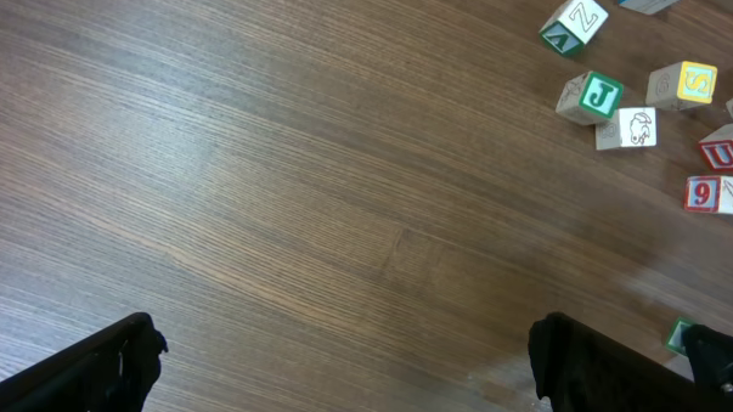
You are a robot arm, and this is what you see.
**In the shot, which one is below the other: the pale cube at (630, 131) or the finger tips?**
the finger tips

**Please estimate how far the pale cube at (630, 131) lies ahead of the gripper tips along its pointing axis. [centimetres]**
approximately 23 centimetres

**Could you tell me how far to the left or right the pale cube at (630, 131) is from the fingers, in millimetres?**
right: 220 millimetres

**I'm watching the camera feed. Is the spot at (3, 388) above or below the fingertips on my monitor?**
below

